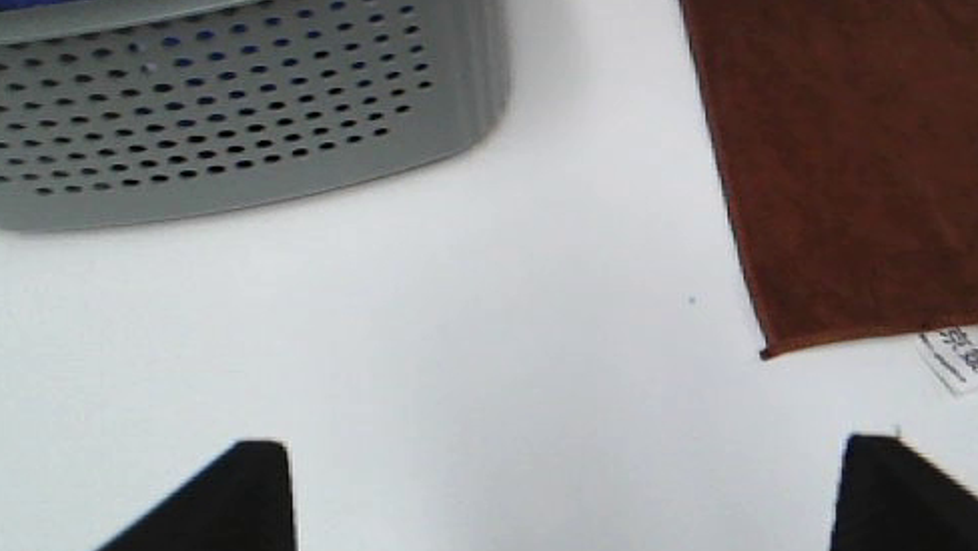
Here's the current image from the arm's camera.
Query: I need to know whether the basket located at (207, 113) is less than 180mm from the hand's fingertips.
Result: No.
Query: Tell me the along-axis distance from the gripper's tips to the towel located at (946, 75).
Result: Approximately 32cm.
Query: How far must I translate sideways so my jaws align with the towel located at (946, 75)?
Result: 17cm right.
